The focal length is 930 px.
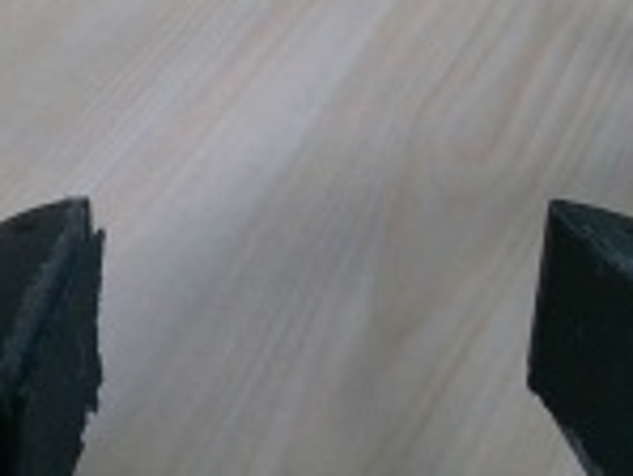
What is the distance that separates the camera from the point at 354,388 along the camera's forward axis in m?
0.172

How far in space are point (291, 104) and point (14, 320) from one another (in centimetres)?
14.7

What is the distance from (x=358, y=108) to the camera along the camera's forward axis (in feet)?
0.711

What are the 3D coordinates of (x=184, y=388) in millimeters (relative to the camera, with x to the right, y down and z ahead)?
(-25, 28, 170)

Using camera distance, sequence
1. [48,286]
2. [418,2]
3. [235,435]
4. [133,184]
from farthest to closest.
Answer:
[418,2]
[133,184]
[235,435]
[48,286]

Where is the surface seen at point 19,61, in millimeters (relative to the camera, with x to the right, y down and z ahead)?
(-73, -43, 221)

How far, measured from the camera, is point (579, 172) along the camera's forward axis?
0.682ft

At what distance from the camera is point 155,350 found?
17.4 centimetres

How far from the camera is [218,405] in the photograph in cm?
16.8

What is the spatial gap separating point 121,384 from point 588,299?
0.326 feet

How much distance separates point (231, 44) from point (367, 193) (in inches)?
2.25

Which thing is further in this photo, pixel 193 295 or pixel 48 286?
pixel 193 295

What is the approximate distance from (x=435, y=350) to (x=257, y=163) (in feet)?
0.192

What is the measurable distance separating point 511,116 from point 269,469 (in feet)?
0.338

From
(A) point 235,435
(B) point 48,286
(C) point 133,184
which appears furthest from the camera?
(C) point 133,184

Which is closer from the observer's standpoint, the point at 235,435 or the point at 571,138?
the point at 235,435

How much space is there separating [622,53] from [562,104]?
2.6 centimetres

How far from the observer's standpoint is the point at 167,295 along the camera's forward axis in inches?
7.17

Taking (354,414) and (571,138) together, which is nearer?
(354,414)

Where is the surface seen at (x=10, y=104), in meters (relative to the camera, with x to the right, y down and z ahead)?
(-0.072, -0.032, 0.212)

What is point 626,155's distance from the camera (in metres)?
0.212

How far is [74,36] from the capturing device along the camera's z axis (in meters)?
0.227

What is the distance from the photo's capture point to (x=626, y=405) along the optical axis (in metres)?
0.090
